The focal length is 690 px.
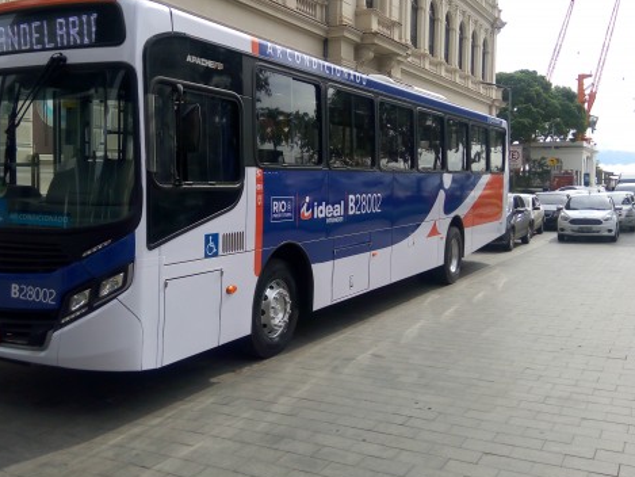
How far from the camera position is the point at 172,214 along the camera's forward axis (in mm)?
5520

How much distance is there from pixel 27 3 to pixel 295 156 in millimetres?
3111

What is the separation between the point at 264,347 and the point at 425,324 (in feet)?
9.33

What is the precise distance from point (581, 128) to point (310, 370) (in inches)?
2690

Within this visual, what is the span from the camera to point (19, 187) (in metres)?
5.33

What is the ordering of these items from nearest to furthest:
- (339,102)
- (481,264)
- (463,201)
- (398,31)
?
(339,102) < (463,201) < (481,264) < (398,31)

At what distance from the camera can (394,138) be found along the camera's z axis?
10073 millimetres

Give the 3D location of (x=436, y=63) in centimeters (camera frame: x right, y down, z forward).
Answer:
(589, -870, 3431)

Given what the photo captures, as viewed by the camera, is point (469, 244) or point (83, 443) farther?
point (469, 244)

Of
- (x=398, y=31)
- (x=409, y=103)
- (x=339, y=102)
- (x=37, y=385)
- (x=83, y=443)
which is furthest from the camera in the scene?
(x=398, y=31)

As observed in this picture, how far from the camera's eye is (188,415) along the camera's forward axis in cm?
564

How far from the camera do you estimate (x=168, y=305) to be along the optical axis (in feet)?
18.1

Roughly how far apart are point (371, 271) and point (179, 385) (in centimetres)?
377

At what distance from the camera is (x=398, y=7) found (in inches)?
1142

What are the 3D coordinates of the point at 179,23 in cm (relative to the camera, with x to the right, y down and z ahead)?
(-115, -179, 564)

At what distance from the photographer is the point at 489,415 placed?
18.8 feet

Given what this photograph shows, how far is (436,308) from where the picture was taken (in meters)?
10.5

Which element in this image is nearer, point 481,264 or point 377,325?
point 377,325

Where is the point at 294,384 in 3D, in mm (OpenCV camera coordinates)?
(-219, 1358, 6508)

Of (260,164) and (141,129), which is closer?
(141,129)

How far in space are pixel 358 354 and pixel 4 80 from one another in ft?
14.8

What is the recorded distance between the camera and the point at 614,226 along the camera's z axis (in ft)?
72.9

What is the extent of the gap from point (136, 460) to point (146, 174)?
207cm
